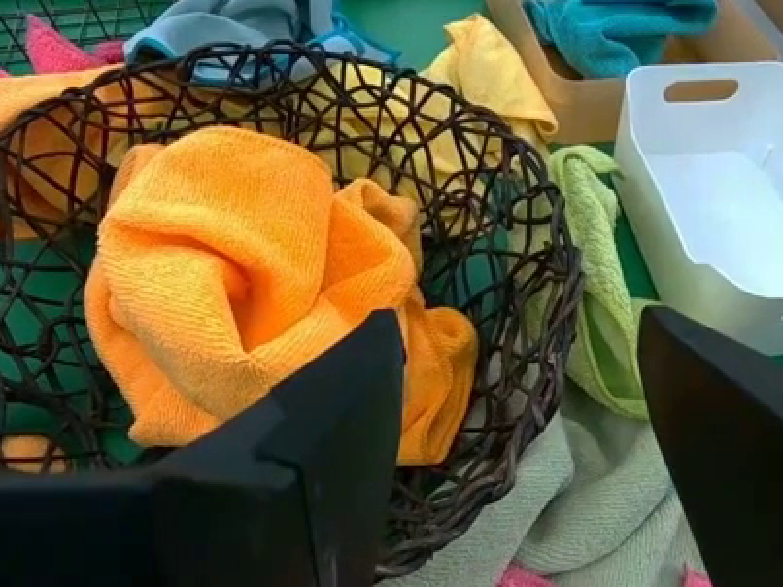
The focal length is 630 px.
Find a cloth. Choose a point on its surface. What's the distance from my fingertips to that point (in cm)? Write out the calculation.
Where the fingertips would meet: at (518, 346), depth ≈ 10.9 cm
Cloth: at (236, 278), depth ≈ 24.6 cm
Ahead = object depth - fingertip depth = 24.6 - 10.9 = 13.7 cm
Right of the fingertips ≈ -9.7 cm
Down from the fingertips ≈ -0.3 cm
Straight-line distance = √(ahead² + right² + down²) = √(13.7² + (-9.7)² + (-0.3)²) = 16.8 cm
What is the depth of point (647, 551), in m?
0.266
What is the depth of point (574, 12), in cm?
49.8
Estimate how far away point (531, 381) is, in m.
0.296
